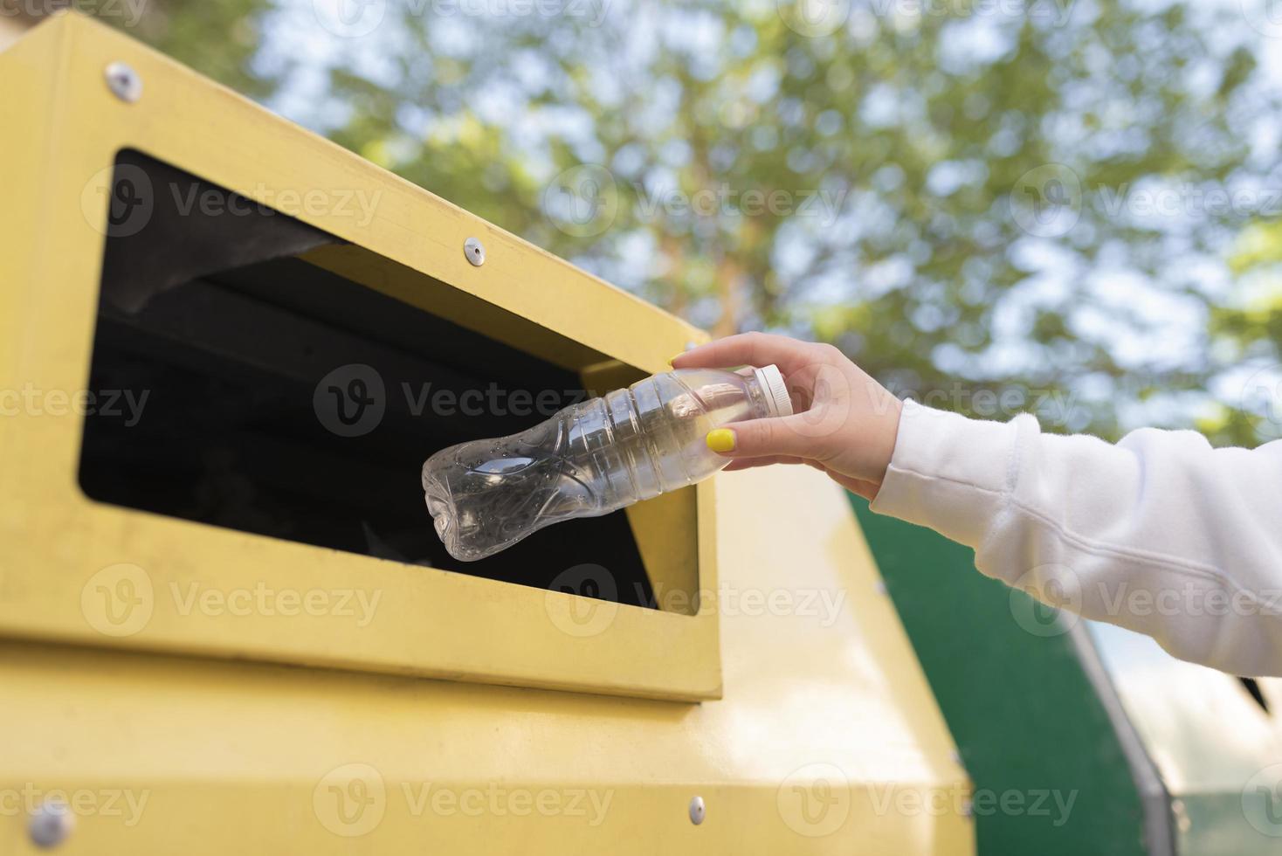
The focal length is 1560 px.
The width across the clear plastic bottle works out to 58 mm.
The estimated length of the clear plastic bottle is 200 mm.
